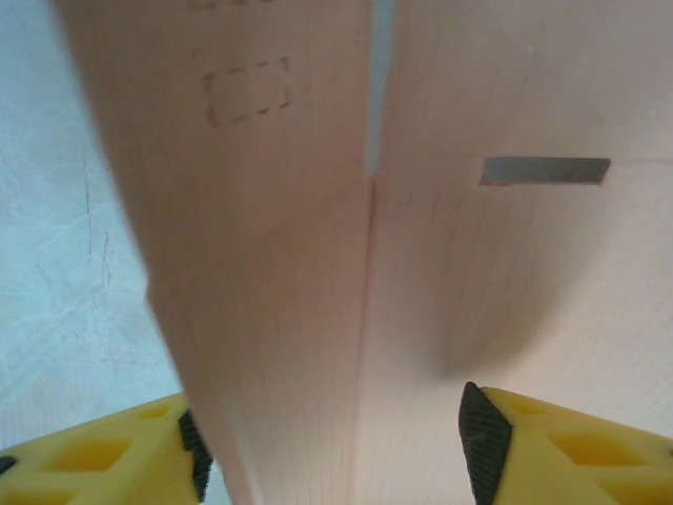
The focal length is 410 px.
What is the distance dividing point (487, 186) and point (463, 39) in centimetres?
3.2

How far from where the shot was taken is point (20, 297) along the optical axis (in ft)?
0.605

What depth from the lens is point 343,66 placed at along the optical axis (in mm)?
85

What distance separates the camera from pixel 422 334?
128mm

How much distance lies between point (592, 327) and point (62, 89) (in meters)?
0.155

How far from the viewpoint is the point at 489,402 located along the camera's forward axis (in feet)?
0.257

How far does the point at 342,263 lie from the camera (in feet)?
0.379

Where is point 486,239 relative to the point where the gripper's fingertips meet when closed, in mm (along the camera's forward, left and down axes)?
(9, -37, -39)

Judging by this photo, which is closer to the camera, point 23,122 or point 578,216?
point 578,216

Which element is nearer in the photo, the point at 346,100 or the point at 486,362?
the point at 346,100

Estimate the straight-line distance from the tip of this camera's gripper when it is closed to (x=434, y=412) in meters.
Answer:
0.073

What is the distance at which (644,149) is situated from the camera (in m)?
0.080

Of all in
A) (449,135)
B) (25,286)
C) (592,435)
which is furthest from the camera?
(25,286)

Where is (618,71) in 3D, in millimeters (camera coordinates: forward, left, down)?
(74, -52, -33)

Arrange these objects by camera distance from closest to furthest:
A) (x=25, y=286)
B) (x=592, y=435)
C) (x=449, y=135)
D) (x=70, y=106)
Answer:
(x=592, y=435) < (x=449, y=135) < (x=70, y=106) < (x=25, y=286)

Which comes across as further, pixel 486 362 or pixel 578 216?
pixel 486 362

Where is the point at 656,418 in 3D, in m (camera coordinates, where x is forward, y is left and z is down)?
(0.121, -0.096, 0.049)

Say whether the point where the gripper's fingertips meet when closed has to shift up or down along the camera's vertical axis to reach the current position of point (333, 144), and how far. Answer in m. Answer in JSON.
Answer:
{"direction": "up", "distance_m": 0.060}

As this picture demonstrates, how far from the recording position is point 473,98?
0.083 meters

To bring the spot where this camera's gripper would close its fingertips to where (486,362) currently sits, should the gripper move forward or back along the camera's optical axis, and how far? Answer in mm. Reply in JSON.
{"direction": "forward", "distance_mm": 35}

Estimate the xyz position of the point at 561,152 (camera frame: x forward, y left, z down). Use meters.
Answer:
(0.085, -0.048, -0.021)

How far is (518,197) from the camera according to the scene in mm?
93

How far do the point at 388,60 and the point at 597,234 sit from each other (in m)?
0.061

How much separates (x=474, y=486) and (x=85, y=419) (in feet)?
0.834

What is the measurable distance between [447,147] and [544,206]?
0.085ft

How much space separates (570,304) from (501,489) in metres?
0.055

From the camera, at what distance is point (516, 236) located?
3.91 inches
